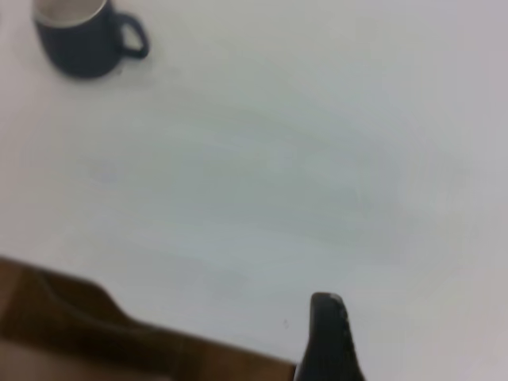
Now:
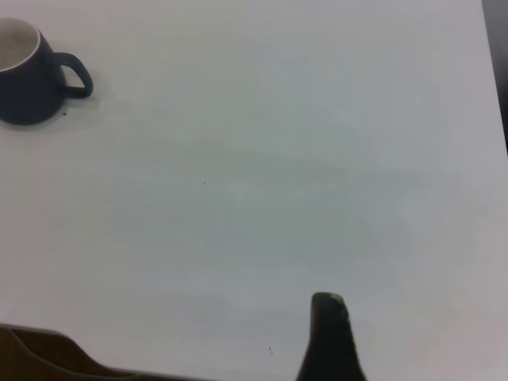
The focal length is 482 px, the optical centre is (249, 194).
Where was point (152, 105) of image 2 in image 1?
[204, 73]
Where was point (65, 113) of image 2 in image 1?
[120, 72]
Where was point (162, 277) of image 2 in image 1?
[195, 242]
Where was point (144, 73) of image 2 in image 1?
[199, 40]
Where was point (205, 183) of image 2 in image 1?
[245, 158]
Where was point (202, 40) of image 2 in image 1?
[260, 13]
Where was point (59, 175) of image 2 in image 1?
[109, 132]
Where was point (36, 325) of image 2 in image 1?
[74, 269]
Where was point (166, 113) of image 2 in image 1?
[216, 83]
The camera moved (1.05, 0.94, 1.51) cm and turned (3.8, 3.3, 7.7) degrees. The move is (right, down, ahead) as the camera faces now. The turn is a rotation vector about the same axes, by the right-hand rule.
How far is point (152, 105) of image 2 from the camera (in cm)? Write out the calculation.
Match in image 1: (204, 73)
Lens distortion: small
With the camera's turn undone = (204, 73) rotated by (-3.8, -3.3, -7.7) degrees = (163, 114)
Shift in x = 163 - 152 = 11 px
Pixels from centre = 163 - 249 = -86 px
Depth = (focal length * move right - pixels from centre * move ahead) / shift = (482 * 1.05 - (-86) * 1.51) / 11 = (506.1 - (-129.86)) / 11 = 635.96 / 11 = 57.8 cm
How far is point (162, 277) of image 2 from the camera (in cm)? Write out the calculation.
Match in image 1: (195, 242)
Lens distortion: small
With the camera's turn undone = (195, 242) rotated by (-3.8, -3.3, -7.7) degrees = (175, 284)
Shift in x = 175 - 162 = 13 px
Pixels from centre = 175 - 249 = -74 px
Depth = (focal length * move right - pixels from centre * move ahead) / shift = (482 * 1.05 - (-74) * 1.51) / 13 = (506.1 - (-111.74)) / 13 = 617.84 / 13 = 47.5 cm
